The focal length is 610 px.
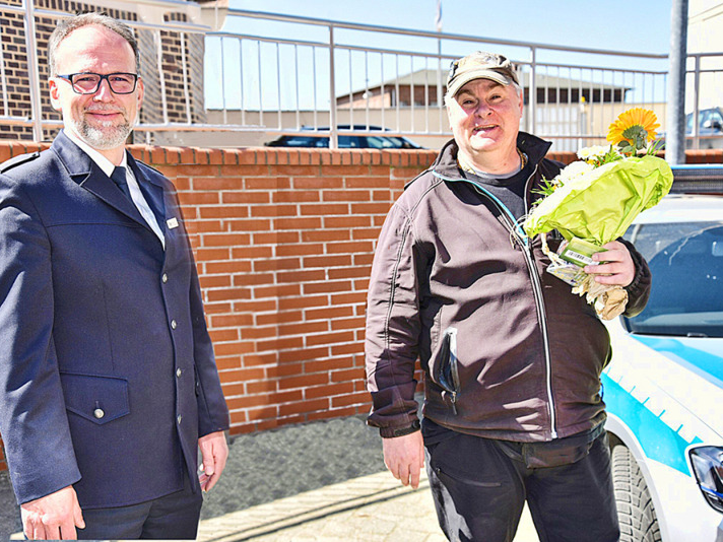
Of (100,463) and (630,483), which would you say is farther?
(630,483)

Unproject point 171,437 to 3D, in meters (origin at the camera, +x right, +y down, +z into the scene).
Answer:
(-0.53, 0.47, 1.73)

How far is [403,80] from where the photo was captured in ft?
20.5

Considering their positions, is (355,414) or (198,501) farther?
(355,414)

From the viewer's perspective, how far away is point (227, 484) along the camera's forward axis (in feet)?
11.6

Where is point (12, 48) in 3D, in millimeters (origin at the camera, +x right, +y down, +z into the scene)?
(-3014, -1928, 5348)

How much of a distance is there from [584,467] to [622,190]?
829mm

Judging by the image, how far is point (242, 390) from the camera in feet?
13.4

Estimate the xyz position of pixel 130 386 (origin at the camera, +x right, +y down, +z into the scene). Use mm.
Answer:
(-605, 302, 1617)

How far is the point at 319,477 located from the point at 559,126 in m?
3.90

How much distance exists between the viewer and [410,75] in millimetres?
5029

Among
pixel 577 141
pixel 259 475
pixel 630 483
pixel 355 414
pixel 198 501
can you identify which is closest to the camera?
pixel 198 501

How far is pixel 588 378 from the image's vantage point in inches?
72.7

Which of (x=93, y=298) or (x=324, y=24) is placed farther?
(x=324, y=24)

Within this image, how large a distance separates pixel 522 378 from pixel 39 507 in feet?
4.23

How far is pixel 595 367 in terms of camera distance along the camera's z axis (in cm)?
187

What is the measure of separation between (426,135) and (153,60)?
385 centimetres

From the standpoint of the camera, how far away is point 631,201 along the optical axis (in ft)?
5.57

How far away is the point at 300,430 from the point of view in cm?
418

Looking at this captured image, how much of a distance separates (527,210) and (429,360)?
560 millimetres

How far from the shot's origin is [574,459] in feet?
5.91

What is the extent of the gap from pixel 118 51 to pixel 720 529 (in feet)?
7.26

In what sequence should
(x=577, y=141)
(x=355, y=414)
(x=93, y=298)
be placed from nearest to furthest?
(x=93, y=298) → (x=355, y=414) → (x=577, y=141)
